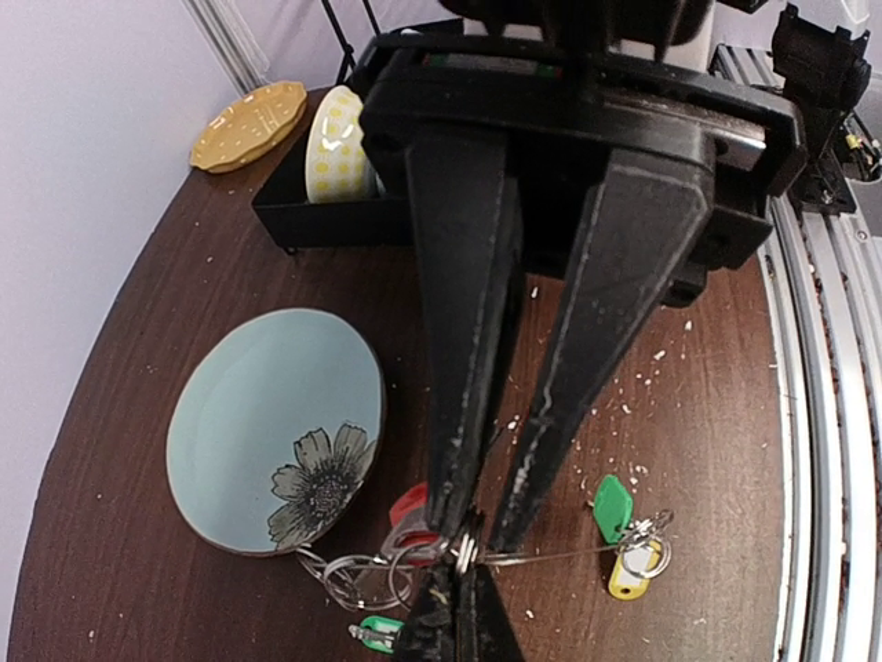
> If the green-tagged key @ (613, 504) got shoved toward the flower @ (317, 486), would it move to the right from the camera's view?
No
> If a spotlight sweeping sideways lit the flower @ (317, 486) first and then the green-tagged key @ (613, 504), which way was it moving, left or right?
Right
